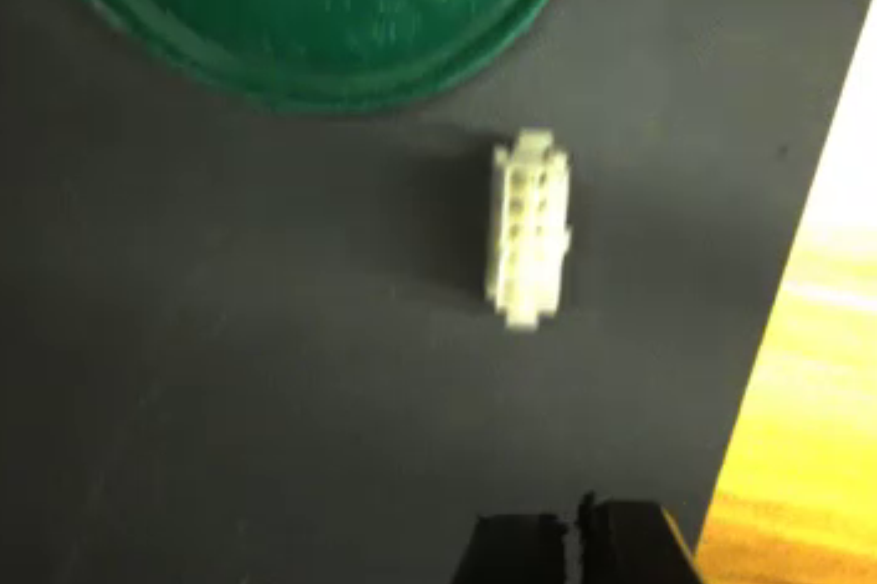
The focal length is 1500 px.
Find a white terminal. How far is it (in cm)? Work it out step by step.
Position in the image: (527, 247)
Opposite edges: (524, 329), (536, 131)
Apparent span = √((536 − 524)² + (329 − 131)²) = 198 px
True span ≈ 3.1 cm
Distance from the camera = focal length × true span ÷ apparent span = 1500 × 3.1 ÷ 198 = 23.5 cm
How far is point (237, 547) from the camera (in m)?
0.247
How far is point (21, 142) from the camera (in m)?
0.225
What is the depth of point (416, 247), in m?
0.239
